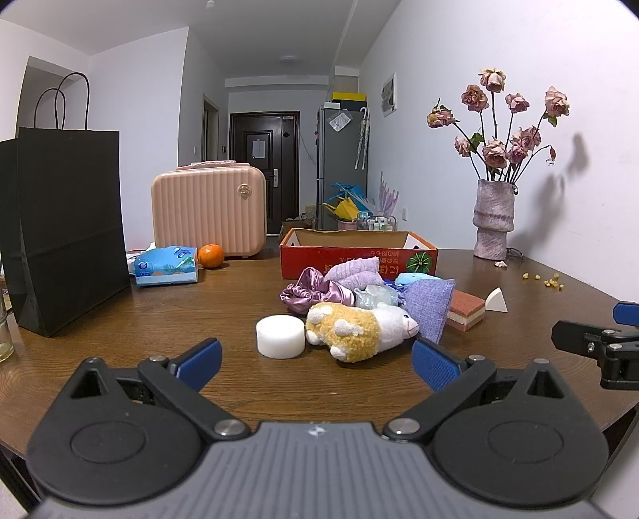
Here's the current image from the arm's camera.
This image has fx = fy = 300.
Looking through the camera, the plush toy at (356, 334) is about 31 cm away.
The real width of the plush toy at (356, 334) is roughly 6 cm.
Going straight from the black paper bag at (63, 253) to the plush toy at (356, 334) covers 48 cm.
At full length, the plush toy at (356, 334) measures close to 14 cm.
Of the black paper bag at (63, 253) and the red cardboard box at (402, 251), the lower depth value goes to the black paper bag.
